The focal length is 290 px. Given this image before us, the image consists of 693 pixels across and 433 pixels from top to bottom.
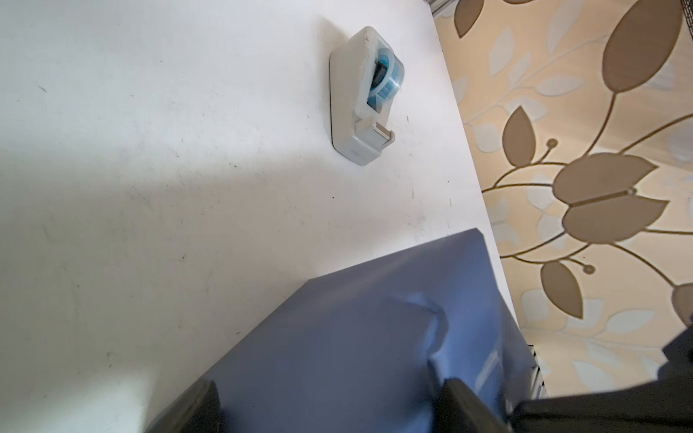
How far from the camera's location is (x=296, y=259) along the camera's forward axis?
0.717 ft

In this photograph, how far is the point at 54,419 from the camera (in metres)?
0.109

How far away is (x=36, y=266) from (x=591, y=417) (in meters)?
0.235

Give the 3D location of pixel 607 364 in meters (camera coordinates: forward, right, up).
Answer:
(0.561, 0.481, -0.258)

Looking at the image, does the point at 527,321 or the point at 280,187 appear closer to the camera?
the point at 280,187

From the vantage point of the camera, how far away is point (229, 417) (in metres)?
0.088

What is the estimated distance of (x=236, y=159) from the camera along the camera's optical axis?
20.1 cm

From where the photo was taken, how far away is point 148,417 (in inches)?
5.18

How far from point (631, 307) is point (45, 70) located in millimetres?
785

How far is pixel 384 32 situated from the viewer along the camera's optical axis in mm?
437

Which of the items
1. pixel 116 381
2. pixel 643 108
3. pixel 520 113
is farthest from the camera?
pixel 520 113

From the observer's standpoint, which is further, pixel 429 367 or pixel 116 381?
pixel 116 381

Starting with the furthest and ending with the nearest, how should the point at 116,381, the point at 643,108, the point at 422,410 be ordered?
the point at 643,108, the point at 116,381, the point at 422,410

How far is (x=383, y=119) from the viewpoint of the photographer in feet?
1.003

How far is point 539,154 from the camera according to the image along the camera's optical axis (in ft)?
1.969

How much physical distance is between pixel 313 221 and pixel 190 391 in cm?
16.7

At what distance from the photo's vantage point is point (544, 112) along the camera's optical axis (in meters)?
0.590

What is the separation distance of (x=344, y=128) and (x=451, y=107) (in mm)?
388

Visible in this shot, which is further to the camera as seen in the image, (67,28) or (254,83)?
(254,83)

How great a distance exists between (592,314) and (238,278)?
667mm

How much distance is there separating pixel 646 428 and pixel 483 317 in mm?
62

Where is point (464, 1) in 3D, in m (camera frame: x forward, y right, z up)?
(0.661, 0.251, 0.429)

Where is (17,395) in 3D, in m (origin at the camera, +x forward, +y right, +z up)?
(0.104, -0.128, -0.065)
